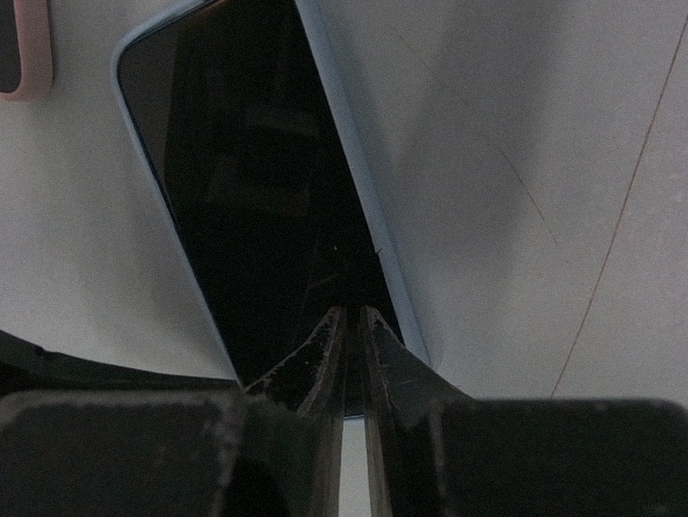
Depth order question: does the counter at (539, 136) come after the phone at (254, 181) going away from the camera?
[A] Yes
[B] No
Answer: [B] No
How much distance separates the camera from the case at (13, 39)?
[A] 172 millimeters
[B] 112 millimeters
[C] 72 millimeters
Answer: [A] 172 millimeters
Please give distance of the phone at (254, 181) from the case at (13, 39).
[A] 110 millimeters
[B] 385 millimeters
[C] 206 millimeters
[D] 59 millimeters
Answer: [A] 110 millimeters
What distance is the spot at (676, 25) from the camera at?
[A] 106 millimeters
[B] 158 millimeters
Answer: [A] 106 millimeters
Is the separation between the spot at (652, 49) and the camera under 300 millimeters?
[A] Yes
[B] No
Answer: [A] Yes
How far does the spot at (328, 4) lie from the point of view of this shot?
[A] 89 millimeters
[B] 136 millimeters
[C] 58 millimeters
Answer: [B] 136 millimeters
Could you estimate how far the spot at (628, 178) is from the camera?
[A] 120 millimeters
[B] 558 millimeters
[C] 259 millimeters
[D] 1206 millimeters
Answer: [A] 120 millimeters
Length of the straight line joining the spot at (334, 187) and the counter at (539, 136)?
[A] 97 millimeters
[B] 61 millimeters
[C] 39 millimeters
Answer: [B] 61 millimeters
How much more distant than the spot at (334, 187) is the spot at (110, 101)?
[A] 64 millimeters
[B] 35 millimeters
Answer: [B] 35 millimeters
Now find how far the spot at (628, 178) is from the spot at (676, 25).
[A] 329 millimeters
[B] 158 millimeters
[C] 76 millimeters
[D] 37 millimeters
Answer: [D] 37 millimeters
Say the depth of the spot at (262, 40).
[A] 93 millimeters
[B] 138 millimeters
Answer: [B] 138 millimeters
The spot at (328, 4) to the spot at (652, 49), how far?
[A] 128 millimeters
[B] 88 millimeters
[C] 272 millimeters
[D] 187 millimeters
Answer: [B] 88 millimeters
